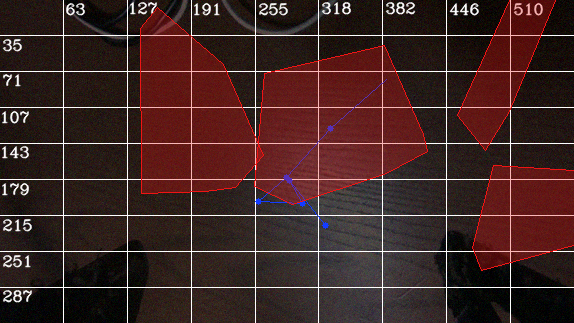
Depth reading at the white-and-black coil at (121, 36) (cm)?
20.3
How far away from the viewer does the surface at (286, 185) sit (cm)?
20.0
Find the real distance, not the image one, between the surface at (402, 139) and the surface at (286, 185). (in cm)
8.0
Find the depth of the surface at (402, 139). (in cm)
16.4
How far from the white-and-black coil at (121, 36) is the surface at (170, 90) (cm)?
5.0
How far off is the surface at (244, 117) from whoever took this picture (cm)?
19.4
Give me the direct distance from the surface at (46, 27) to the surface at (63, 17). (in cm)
2.3
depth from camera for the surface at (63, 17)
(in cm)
21.9
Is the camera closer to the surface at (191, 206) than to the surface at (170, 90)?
No.
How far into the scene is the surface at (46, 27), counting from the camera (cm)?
22.9
